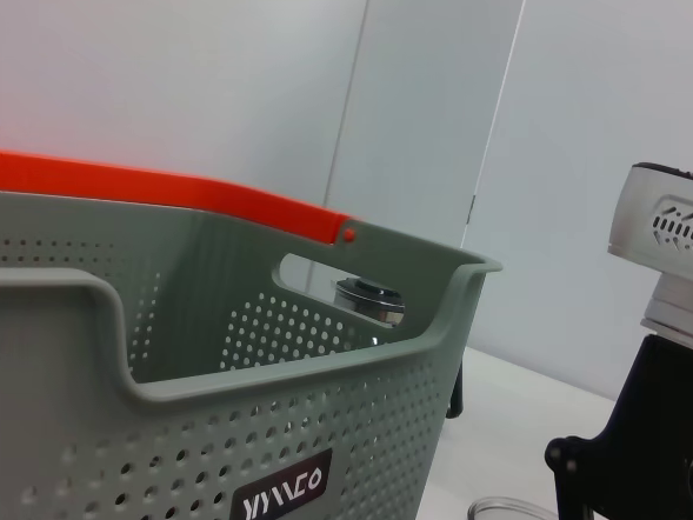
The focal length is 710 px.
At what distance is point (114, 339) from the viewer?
19.4 cm

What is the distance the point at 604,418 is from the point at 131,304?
548 mm

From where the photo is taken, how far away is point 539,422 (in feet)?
2.439

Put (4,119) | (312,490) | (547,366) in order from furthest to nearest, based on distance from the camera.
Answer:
(547,366), (4,119), (312,490)

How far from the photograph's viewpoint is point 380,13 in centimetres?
70.9

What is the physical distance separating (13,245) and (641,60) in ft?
2.513

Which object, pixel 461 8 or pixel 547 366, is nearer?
pixel 461 8

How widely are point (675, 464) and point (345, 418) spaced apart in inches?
5.87

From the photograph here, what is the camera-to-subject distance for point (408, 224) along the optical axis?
877mm

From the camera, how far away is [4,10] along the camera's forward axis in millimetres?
409

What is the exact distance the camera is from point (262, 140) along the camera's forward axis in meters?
0.616

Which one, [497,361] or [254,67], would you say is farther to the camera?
[497,361]

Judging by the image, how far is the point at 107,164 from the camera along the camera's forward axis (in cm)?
47.6

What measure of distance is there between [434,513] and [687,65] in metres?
0.639

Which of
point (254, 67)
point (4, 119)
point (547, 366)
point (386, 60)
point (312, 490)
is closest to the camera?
point (312, 490)

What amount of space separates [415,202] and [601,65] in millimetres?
301

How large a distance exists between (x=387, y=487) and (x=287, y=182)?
0.357 meters

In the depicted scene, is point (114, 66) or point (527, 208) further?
point (527, 208)

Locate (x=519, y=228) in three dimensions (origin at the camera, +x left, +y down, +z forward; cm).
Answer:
(-23.5, -4.3, 98.1)

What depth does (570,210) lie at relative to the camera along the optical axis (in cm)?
94.1

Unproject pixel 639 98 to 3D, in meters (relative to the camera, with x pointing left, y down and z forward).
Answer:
(-0.360, -0.199, 0.895)

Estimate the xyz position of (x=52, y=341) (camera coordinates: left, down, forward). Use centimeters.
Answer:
(7.6, 2.1, 18.6)

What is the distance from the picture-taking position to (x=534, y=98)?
0.973 metres
